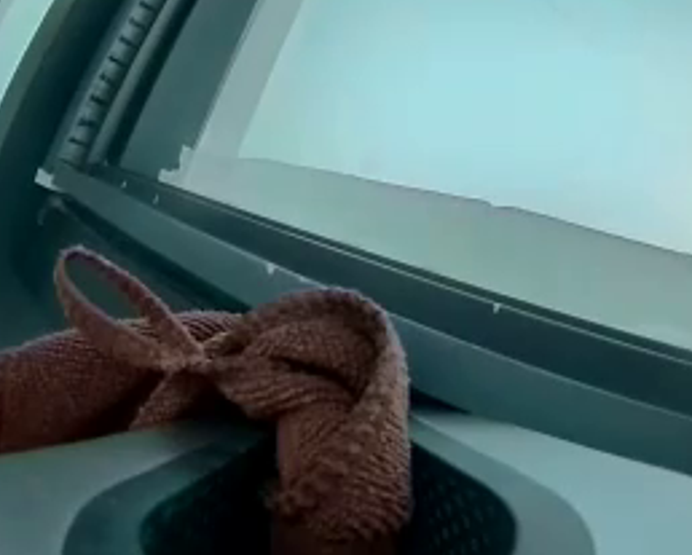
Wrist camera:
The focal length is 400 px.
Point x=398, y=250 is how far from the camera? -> roughly 7.6 inches
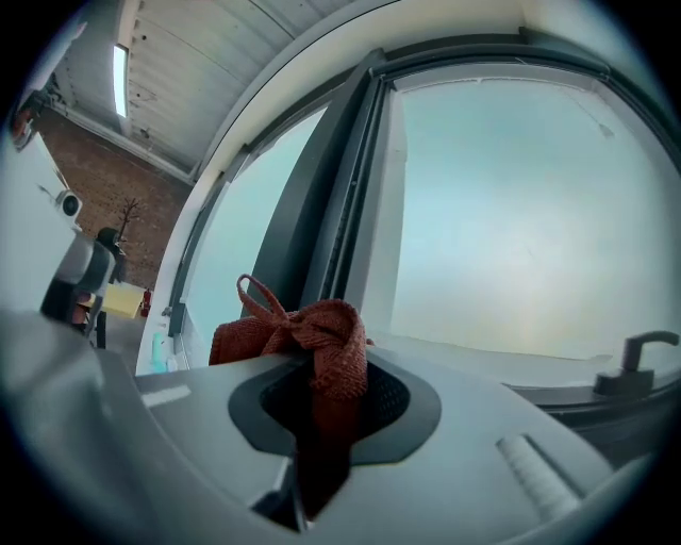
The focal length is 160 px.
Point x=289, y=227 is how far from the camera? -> roughly 7.8 inches
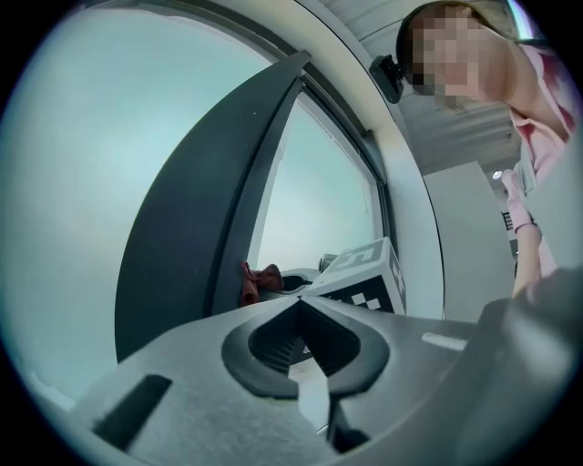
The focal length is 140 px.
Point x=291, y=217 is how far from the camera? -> roughly 13.4 inches
